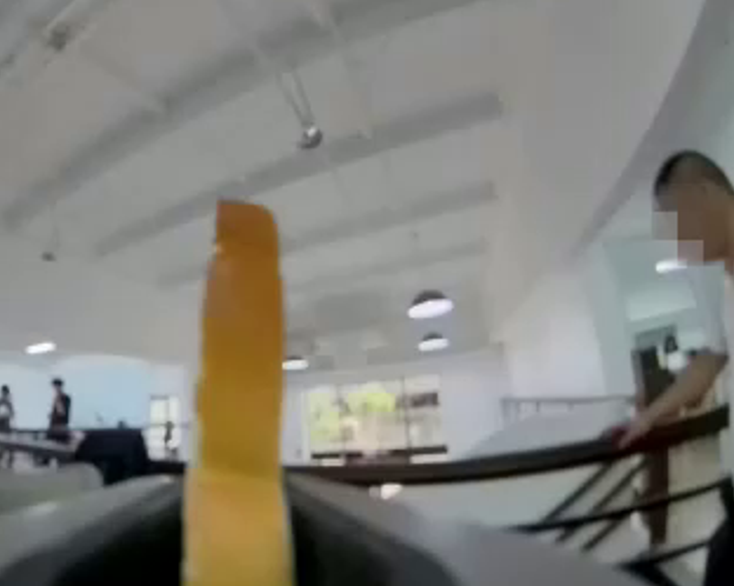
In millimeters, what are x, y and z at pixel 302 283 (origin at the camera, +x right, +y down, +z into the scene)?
(-1062, -164, 5948)

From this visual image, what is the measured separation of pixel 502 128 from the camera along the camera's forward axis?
339.3cm

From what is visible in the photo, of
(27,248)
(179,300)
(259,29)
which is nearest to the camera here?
(259,29)

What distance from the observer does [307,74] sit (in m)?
2.437

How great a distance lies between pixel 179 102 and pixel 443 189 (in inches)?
118.71

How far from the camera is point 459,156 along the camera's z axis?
3.734 meters

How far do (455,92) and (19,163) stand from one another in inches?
154.57

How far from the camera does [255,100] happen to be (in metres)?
2.539

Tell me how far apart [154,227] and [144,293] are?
1.630 meters

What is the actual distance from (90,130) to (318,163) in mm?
2118

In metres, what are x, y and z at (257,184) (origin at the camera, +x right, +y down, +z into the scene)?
(-1.070, -1.140, 3.475)

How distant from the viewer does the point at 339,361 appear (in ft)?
22.350

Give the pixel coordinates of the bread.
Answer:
(241, 445)

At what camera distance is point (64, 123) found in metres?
1.953

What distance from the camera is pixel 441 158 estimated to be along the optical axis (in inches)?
146.22

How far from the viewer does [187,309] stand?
17.301ft

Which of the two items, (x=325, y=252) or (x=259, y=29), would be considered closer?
(x=259, y=29)
